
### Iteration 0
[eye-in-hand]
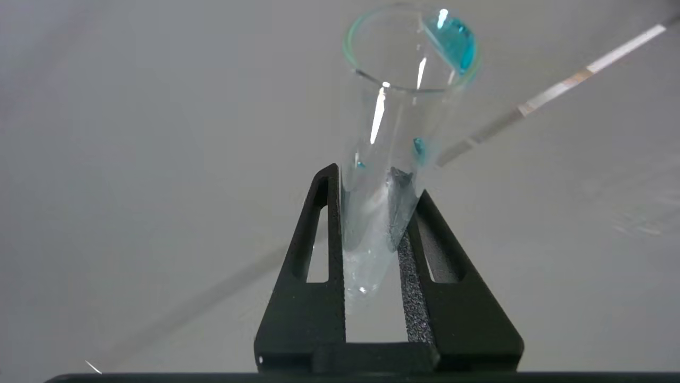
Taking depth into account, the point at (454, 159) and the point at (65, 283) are 523mm apart.
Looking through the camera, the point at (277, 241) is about 400mm away.
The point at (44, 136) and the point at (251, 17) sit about 320mm from each other.

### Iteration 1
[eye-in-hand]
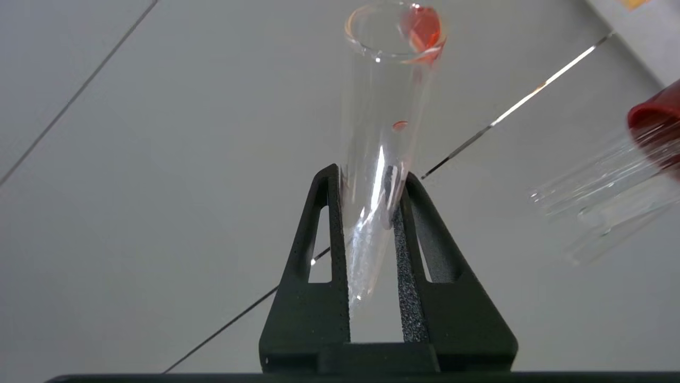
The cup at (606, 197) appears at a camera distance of 360mm.
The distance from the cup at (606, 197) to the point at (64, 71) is 685mm.
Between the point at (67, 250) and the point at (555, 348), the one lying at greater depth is the point at (67, 250).
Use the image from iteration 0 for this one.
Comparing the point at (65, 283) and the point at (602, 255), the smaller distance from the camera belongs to the point at (602, 255).
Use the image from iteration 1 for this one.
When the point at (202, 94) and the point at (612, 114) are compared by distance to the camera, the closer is the point at (612, 114).
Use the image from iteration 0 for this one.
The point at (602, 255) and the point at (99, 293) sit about 593mm from each other.
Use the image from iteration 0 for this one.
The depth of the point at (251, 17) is 379mm.
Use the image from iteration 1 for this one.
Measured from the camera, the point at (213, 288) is 482mm away.
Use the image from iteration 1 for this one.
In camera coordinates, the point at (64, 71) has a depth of 461mm.
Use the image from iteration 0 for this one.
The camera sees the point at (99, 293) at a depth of 449mm.
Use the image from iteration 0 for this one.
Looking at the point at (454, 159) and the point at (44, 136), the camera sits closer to the point at (454, 159).
